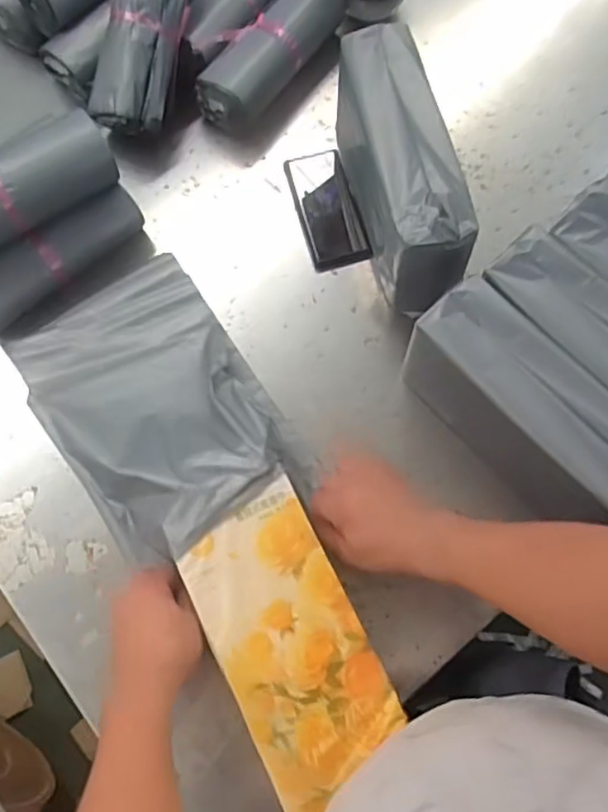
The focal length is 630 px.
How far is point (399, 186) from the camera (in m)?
0.705
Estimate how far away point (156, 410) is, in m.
0.634
